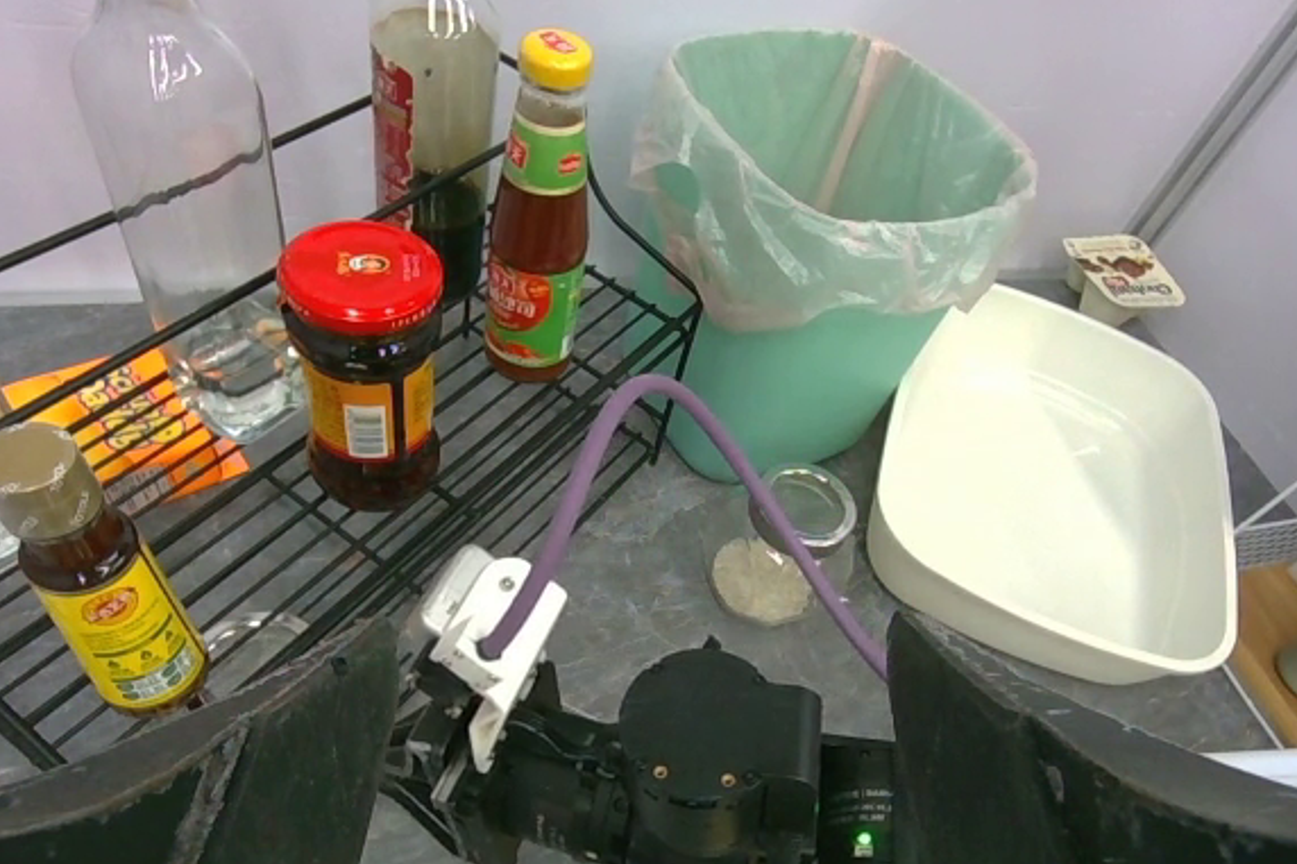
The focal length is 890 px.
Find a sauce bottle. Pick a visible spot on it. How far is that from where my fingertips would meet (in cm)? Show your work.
Where the fingertips would meet: at (639, 640), depth ≈ 14.9 cm
Sauce bottle: at (540, 209), depth ≈ 44.3 cm
Forward = object depth - fingertip depth = 44.3 - 14.9 = 29.4 cm
Right of the fingertips ≈ -5.4 cm
Down from the fingertips ≈ -17.6 cm
Distance = sqrt(forward^2 + right^2 + down^2) = sqrt(29.4^2 + (-5.4)^2 + (-17.6)^2) = 34.7 cm
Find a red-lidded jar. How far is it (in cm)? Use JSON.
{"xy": [359, 282], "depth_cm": 36.2}
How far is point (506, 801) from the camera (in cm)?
35.8
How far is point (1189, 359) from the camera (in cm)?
95.9
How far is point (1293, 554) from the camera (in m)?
0.753
